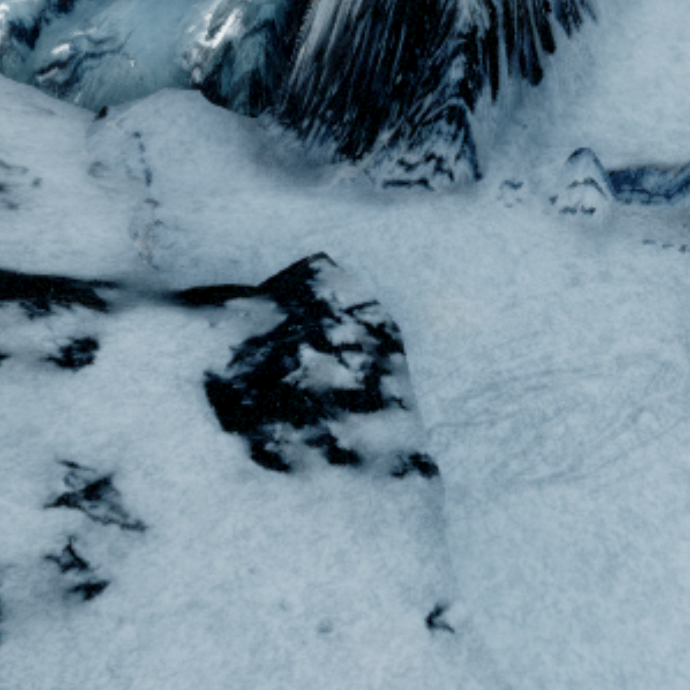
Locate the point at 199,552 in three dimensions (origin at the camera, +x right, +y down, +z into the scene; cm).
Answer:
(-91, 135, 468)

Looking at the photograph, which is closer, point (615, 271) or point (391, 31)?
point (615, 271)

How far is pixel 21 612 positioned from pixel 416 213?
542cm

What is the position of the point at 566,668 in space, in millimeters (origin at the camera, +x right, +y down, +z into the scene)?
(1383, 2015, 4228)

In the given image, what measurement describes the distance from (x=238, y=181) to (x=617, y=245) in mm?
4480

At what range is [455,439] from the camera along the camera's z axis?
579cm

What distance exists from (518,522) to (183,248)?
14.8 feet

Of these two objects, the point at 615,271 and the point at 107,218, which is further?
the point at 107,218

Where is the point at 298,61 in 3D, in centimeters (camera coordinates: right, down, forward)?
(-48, -336, 978)

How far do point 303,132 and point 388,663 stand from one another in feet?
22.9

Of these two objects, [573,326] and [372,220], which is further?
[372,220]

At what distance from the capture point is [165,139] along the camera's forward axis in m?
9.86

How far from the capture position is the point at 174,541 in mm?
4710

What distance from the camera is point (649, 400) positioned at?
5818 millimetres

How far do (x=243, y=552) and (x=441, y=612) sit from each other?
1350 mm

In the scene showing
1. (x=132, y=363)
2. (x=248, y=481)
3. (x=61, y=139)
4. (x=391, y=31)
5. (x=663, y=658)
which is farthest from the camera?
(x=61, y=139)

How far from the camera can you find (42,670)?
3852 mm

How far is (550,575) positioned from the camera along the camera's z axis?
4743mm

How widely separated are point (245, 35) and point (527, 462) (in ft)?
22.8

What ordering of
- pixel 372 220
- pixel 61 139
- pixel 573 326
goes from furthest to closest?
pixel 61 139 → pixel 372 220 → pixel 573 326

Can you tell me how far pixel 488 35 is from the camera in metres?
8.33

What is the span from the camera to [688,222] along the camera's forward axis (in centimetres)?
745

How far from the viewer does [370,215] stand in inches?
317
